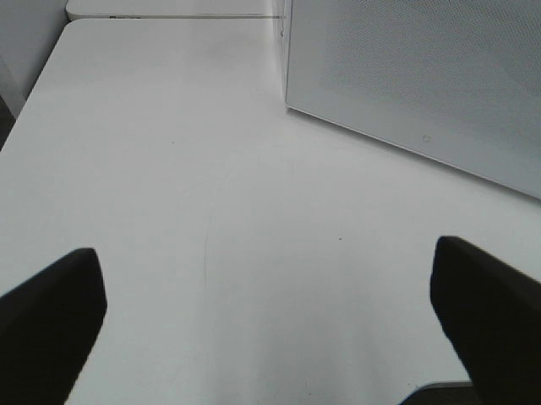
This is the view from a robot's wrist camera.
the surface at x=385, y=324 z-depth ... 366 mm
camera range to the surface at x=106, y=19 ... 701 mm
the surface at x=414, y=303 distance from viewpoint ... 379 mm
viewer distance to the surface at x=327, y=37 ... 418 mm
